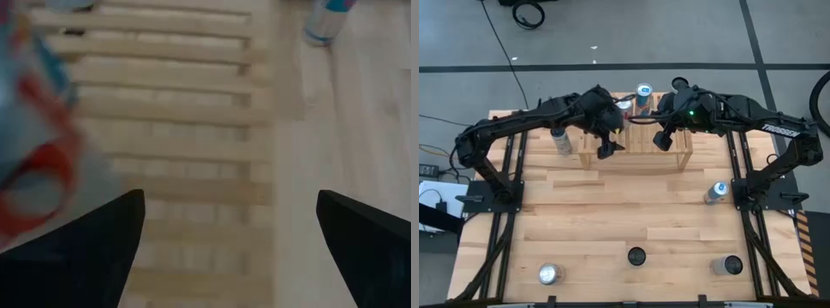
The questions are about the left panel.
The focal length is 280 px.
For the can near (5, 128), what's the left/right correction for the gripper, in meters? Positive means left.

0.083

